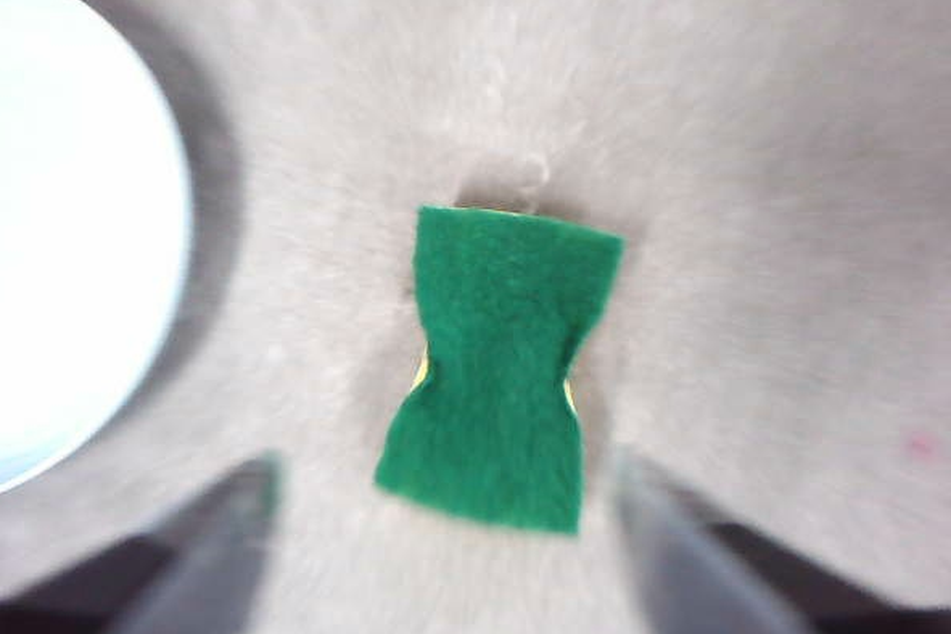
Along where the gripper points, the separation between its tips and the sponge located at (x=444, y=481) is 8 cm.
Relative to where the gripper currently aims, the sponge lies 0 cm to the left and 5 cm down.
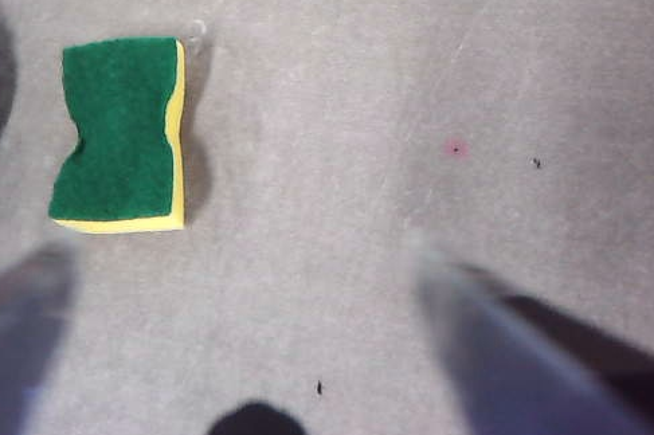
Along where the gripper points, the separation between its tips and the sponge is 17 cm.
